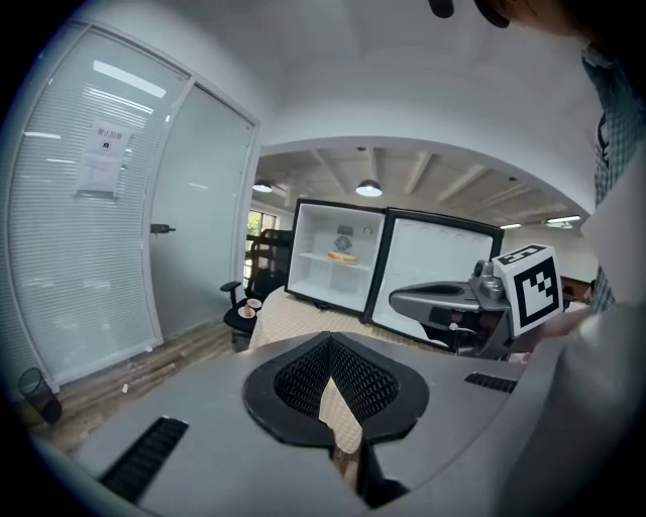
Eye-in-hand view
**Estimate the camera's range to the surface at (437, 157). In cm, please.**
225.5 centimetres

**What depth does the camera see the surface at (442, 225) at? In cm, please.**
42.4 centimetres

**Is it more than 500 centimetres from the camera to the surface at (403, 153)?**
nope

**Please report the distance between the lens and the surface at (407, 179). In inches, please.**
123.8 inches

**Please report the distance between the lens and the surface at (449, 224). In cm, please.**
40.9 centimetres

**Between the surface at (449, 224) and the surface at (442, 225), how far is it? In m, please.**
0.023 metres

